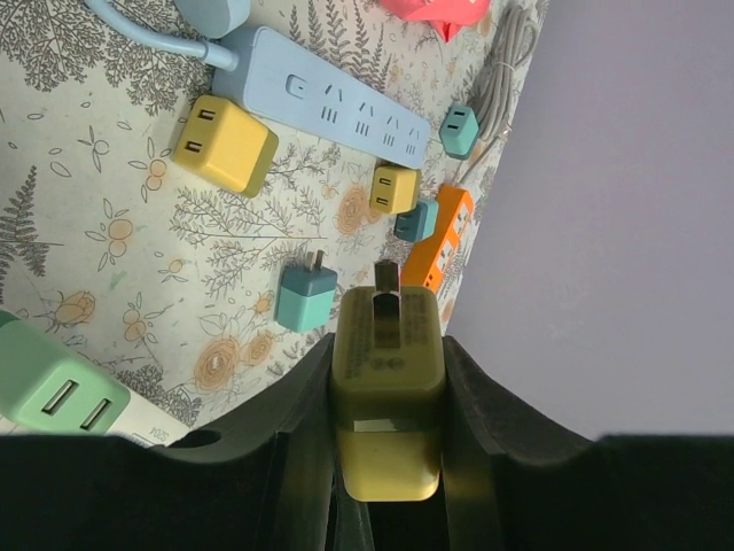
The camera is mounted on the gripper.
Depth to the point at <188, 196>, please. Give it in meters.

0.284 m, roughly.

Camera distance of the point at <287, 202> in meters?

It's roughly 0.359 m from the lens.

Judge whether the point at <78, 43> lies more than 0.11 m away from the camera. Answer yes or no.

Yes.

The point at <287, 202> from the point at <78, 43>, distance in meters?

About 0.165 m, straight-line.

